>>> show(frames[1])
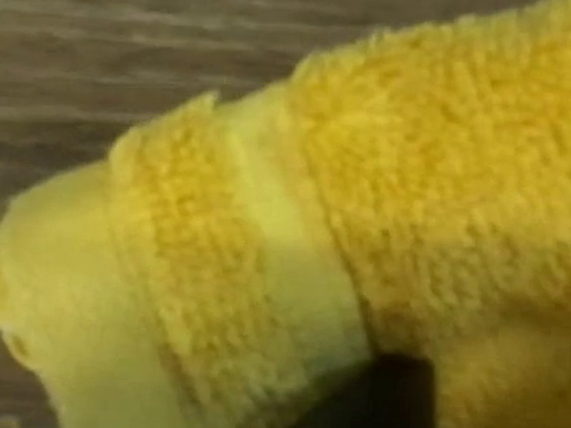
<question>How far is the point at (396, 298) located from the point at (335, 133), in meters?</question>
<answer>Between the point at (396, 298) and the point at (335, 133), the distance is 0.024 m.</answer>
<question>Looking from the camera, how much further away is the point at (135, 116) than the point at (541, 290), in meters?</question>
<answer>The depth of the point at (135, 116) exceeds that of the point at (541, 290) by 0.032 m.</answer>
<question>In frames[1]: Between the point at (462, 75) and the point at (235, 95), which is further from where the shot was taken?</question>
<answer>For the point at (235, 95) versus the point at (462, 75), the deeper object is the point at (235, 95).</answer>
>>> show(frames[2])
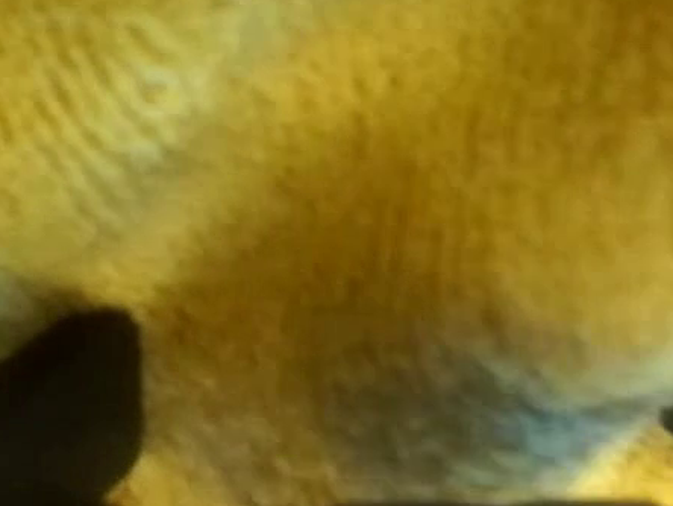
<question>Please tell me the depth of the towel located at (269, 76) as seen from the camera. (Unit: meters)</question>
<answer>The distance between the lens and the towel located at (269, 76) is 0.118 m.</answer>
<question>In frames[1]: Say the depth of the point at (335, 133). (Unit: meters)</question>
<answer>The z-distance from the camera to the point at (335, 133) is 0.131 m.</answer>
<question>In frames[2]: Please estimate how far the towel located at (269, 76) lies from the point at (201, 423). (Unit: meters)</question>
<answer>The Euclidean distance from the towel located at (269, 76) to the point at (201, 423) measures 0.044 m.</answer>
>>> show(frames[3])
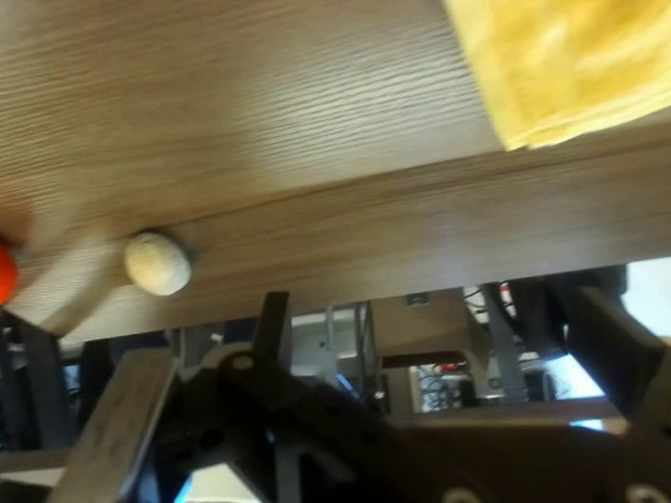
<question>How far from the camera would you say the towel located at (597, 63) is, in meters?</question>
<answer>From the lens, the towel located at (597, 63) is about 0.233 m away.</answer>
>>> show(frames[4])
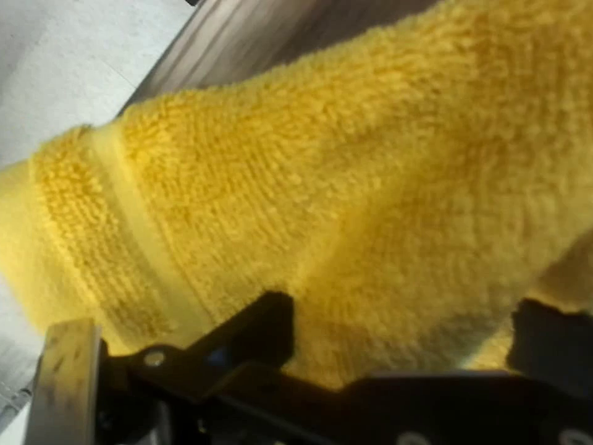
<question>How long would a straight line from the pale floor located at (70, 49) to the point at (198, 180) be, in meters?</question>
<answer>The actual distance between the pale floor located at (70, 49) and the point at (198, 180) is close to 0.812 m.</answer>
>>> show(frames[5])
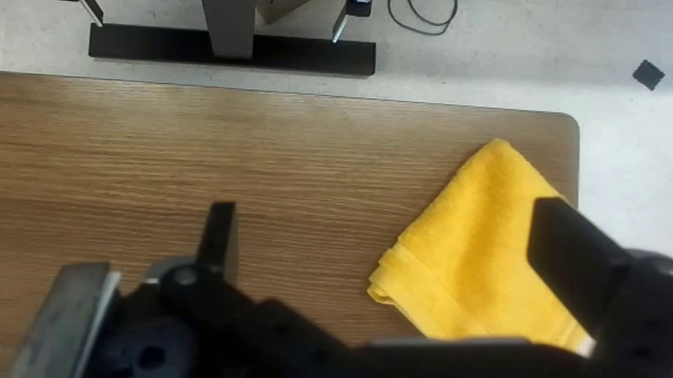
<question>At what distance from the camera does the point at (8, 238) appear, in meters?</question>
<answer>From the viewpoint of this photo, the point at (8, 238) is 0.432 m away.</answer>
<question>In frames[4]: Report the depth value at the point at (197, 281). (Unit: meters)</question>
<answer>The range from the camera to the point at (197, 281) is 0.136 m.</answer>
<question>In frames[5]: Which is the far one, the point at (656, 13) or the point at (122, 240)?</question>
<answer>Between the point at (656, 13) and the point at (122, 240), the one lying at greater depth is the point at (656, 13).</answer>
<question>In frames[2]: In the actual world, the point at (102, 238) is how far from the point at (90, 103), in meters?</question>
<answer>Between the point at (102, 238) and the point at (90, 103), the distance is 0.019 m.</answer>
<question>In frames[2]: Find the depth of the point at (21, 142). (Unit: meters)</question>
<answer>The picture puts the point at (21, 142) at a depth of 0.111 m.</answer>
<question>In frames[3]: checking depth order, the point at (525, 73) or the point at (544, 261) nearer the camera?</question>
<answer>The point at (525, 73) and the point at (544, 261) differ in depth, and the closer of them is the point at (525, 73).</answer>
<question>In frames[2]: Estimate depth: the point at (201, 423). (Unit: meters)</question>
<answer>Looking through the camera, the point at (201, 423) is about 0.135 m away.</answer>
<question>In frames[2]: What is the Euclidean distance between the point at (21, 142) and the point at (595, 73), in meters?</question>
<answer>From the point at (21, 142) to the point at (595, 73) it is 0.059 m.</answer>
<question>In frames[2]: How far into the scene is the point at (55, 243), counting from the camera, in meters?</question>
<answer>The depth of the point at (55, 243) is 0.122 m.</answer>
